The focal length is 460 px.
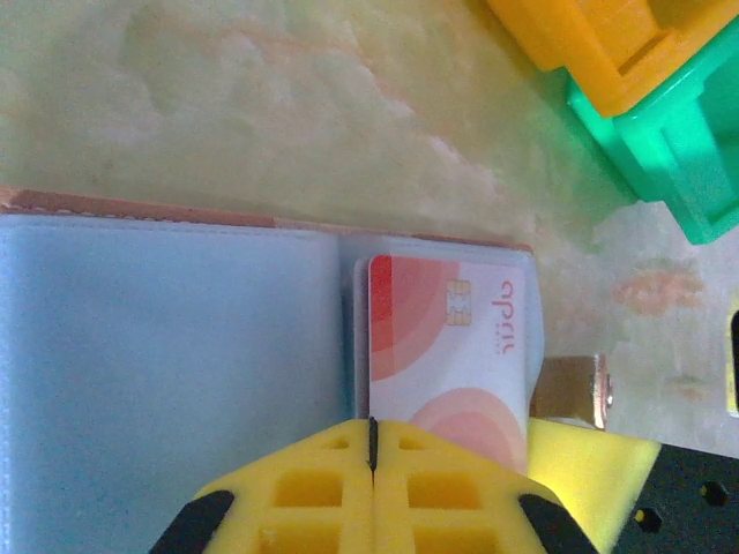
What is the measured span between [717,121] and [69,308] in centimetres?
30.1

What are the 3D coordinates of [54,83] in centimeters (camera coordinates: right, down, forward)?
(-5.1, -3.2, 7.3)

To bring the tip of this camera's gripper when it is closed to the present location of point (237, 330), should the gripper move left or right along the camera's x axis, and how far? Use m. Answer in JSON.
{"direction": "left", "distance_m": 0.025}

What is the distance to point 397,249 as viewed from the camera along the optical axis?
106mm

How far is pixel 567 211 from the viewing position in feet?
0.641

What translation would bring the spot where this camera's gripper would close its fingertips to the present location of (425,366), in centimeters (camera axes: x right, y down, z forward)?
(1.2, -0.9, 0.9)

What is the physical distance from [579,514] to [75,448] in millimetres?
115

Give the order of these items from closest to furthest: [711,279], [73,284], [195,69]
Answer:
[73,284]
[195,69]
[711,279]

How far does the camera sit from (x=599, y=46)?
0.139m

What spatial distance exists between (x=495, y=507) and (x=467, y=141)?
11.8cm

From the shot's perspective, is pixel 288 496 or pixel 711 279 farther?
pixel 711 279

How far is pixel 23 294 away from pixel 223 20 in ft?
0.217

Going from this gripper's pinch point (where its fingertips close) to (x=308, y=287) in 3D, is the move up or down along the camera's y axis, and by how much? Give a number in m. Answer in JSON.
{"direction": "up", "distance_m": 0.028}

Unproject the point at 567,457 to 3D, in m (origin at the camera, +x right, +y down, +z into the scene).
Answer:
(0.055, 0.050, 0.124)

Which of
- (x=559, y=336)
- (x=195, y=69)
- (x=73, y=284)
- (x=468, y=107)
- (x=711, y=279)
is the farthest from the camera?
(x=711, y=279)

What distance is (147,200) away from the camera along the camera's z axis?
82 mm

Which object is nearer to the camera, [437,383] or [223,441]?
[223,441]

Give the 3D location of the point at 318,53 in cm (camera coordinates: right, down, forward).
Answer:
(-1.3, -5.4, 11.0)

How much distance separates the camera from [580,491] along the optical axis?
118 mm

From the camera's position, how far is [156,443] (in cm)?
7.4

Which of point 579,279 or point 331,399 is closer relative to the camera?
point 331,399

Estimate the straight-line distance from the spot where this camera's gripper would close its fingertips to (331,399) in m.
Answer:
0.010

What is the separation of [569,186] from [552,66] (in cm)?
5.2

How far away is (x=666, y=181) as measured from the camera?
19.4 centimetres

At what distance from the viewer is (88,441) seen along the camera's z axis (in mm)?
68

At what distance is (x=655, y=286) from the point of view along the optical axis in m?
0.269

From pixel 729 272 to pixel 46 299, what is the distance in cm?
50.6
